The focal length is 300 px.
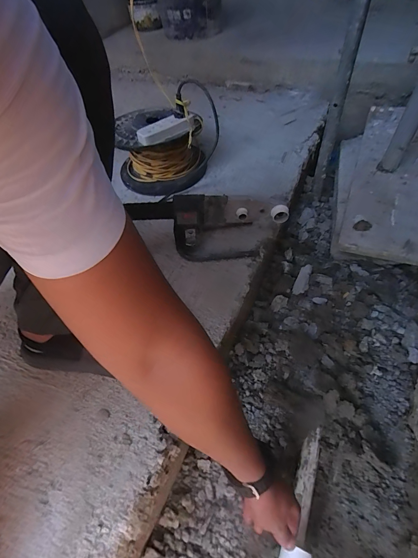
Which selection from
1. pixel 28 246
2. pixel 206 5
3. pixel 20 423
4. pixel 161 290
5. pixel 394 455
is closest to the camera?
pixel 28 246

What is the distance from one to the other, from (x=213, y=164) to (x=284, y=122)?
1.092ft

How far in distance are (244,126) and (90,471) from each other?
1.038 metres

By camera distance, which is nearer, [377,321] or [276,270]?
[377,321]

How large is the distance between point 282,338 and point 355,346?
0.148 meters

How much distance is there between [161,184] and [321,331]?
0.537 metres

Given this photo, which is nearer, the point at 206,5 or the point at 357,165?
the point at 357,165

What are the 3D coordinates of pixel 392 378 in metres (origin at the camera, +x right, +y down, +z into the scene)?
(0.356, 0.193, 0.588)

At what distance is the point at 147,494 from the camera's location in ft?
1.325

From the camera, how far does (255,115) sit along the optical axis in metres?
1.073

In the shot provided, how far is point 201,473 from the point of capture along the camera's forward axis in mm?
538

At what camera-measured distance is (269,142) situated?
95.1cm

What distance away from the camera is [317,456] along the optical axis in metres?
0.545

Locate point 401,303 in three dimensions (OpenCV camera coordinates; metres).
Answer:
(0.439, 0.056, 0.691)

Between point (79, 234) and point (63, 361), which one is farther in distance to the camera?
point (63, 361)

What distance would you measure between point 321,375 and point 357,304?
202mm

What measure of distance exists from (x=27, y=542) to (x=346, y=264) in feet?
2.563

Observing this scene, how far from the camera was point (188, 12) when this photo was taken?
1.231 meters

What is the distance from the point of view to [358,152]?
839mm

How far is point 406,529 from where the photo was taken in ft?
1.420

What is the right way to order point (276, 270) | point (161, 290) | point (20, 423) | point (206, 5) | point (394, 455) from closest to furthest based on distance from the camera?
1. point (161, 290)
2. point (20, 423)
3. point (394, 455)
4. point (276, 270)
5. point (206, 5)

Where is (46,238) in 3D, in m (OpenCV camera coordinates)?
(-0.100, -0.025, 0.187)

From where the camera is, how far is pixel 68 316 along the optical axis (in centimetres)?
23.1
